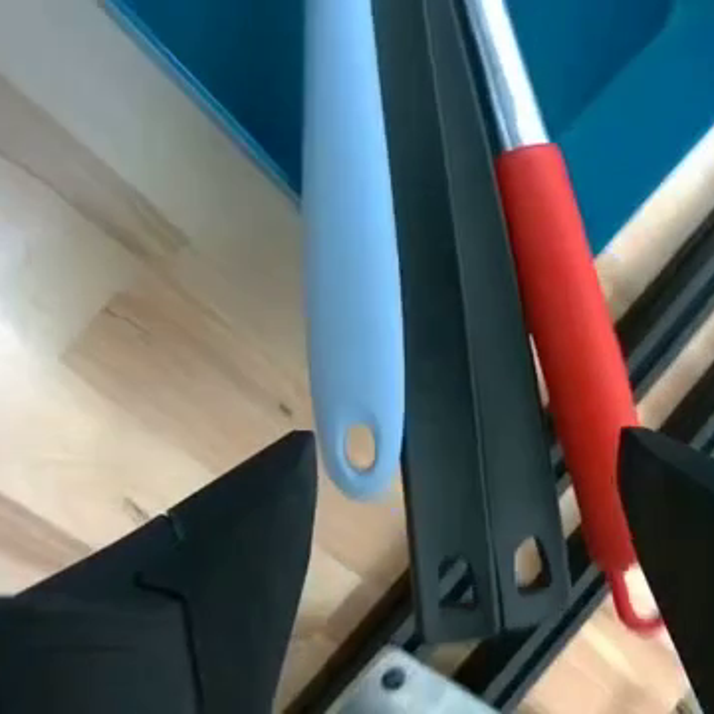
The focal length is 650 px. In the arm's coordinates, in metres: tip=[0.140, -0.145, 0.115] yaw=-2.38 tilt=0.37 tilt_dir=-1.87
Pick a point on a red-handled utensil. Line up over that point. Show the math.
Red-handled utensil: at (566, 308)
Where the gripper would land: (406, 404)
Error right in the image ≈ 0.048 m
Error up in the image ≈ 0.020 m
Image right, in the arm's axes = (cos(yaw), sin(yaw)) = (cos(-2.38), sin(-2.38)) = (-0.724, -0.690)
Image up, in the arm's axes = (-sin(yaw), cos(yaw)) = (0.690, -0.724)
Move = error right · image right + error up · image up = 0.048 · (-0.724, -0.690) + 0.020 · (0.690, -0.724) = (-0.021, -0.048) m
Target = tip + move = (0.140, -0.145) + (-0.021, -0.048) = (0.119, -0.193) m
Distance to move = √((-0.021)² + (-0.048)²) = 0.052 m
Lined up already (within 0.02 m)? 0.052 ≥ 0.02, so no
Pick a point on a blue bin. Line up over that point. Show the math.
Blue bin: at (645, 66)
Where the gripper would land: (406, 404)
Error right in the image ≈ 0.121 m
Error up in the image ≈ 0.100 m
Image right, in the arm's axes = (cos(yaw), sin(yaw)) = (cos(-2.38), sin(-2.38)) = (-0.724, -0.690)
Image up, in the arm's axes = (-sin(yaw), cos(yaw)) = (0.690, -0.724)
Move = error right · image right + error up · image up = 0.121 · (-0.724, -0.690) + 0.100 · (0.690, -0.724) = (-0.019, -0.156) m
Target = tip + move = (0.140, -0.145) + (-0.019, -0.156) = (0.121, -0.301) m
Distance to move = √((-0.019)² + (-0.156)²) = 0.157 m
Lined up already (within 0.02 m)? 0.157 ≥ 0.02, so no
